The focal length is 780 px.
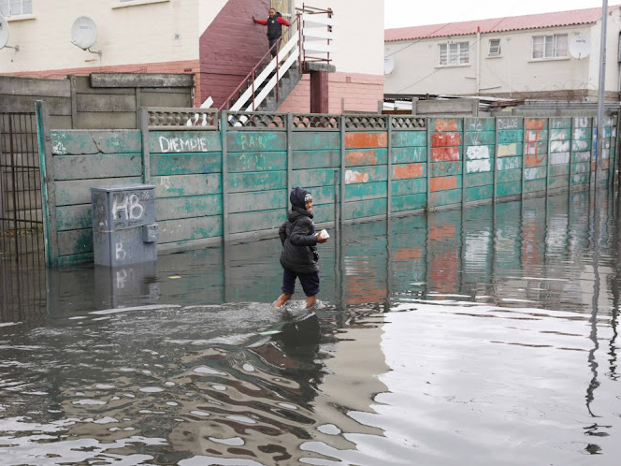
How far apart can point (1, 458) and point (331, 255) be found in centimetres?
828

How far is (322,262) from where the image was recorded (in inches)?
467

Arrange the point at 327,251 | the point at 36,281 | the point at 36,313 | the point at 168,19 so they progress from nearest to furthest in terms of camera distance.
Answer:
the point at 36,313 → the point at 36,281 → the point at 327,251 → the point at 168,19

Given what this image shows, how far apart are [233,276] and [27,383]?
4867 mm

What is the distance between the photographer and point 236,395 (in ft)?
18.6

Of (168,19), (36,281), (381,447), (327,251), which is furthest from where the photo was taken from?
(168,19)

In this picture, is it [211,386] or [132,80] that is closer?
[211,386]

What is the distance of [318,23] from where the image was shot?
20.8 m

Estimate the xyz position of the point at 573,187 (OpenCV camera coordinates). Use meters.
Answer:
(8.44, -1.45, 24.80)

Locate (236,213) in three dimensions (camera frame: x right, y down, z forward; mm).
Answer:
(-1295, -334, 13571)

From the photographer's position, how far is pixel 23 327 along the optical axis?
770 centimetres

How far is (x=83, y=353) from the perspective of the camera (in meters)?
6.70

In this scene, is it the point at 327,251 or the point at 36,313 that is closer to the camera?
the point at 36,313

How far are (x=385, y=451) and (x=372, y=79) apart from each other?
69.2ft

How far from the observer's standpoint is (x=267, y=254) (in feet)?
41.3

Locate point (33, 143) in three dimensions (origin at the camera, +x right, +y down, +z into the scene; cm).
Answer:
(-487, -157, 1373)

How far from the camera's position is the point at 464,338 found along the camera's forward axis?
7266 millimetres

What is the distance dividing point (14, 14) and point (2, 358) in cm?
1798

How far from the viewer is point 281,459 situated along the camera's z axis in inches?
180

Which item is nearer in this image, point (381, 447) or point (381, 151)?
point (381, 447)

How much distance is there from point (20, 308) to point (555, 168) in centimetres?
1859

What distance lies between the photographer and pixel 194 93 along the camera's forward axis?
18.4m

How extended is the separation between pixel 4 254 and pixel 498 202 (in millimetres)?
13181
